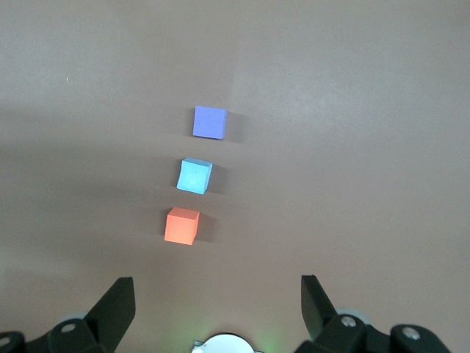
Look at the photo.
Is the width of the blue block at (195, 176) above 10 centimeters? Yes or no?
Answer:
No
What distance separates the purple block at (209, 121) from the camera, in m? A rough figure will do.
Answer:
Maybe 0.57 meters.
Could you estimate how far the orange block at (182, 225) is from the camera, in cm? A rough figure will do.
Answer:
I'd estimate 62 centimeters.
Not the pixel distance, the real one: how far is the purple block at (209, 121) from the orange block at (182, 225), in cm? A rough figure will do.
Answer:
Just about 23 centimeters.
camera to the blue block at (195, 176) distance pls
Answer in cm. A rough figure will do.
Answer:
Depth: 60 centimeters.
